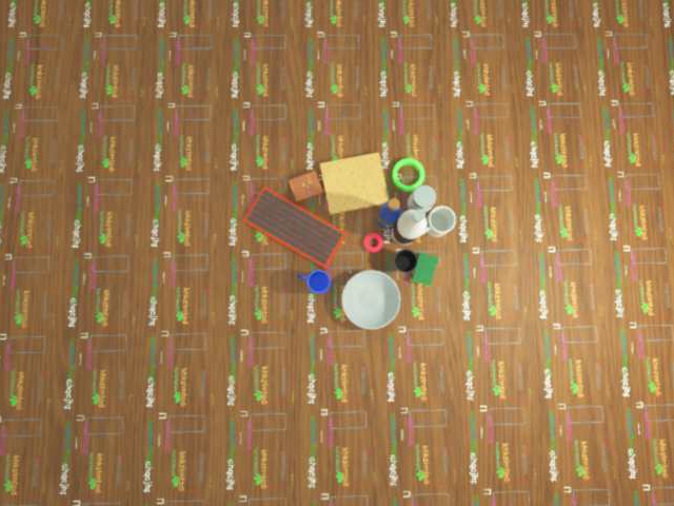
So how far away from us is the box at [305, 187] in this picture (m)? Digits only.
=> 1.45
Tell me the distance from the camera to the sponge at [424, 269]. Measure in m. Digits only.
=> 1.42
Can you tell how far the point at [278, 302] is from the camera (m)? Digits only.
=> 1.44
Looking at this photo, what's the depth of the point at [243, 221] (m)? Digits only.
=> 1.46
